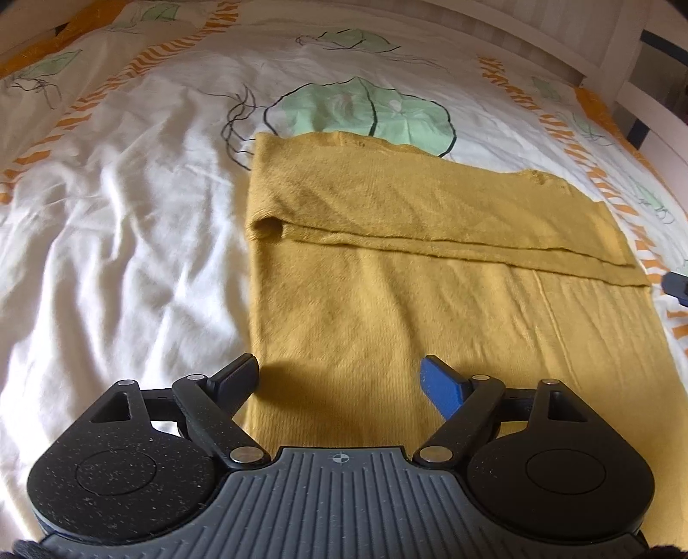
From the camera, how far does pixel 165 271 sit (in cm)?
16.5

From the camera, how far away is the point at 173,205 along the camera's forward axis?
0.649 feet

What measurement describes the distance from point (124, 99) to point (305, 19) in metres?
0.668

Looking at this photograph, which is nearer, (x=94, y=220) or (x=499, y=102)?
(x=94, y=220)

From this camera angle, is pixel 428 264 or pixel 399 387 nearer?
pixel 399 387

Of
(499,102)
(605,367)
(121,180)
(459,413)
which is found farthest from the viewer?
(499,102)

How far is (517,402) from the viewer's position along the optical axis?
8.5 cm

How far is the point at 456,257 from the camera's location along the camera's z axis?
201mm

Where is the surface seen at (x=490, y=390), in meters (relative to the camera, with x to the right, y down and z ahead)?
(0.047, 0.033, 0.089)

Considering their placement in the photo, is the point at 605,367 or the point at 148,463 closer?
the point at 148,463

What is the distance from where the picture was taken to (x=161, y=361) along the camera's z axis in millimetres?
133

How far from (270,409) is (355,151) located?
0.740ft

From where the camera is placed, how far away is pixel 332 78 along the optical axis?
41.4 cm

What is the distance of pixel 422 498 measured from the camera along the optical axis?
0.048 m

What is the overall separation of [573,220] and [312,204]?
252mm

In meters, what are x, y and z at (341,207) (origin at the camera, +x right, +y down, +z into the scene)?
(0.001, -0.052, 0.208)

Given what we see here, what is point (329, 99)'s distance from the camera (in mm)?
356

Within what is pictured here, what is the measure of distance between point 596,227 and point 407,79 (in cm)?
39.1

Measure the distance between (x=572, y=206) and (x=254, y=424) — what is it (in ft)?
1.160

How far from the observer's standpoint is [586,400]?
5.65 inches

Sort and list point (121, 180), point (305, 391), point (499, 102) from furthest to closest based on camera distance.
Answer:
point (499, 102) > point (121, 180) > point (305, 391)

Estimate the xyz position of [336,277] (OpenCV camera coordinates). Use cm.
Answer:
(-0.2, -0.5, 18.0)

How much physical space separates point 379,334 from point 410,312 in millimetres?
25
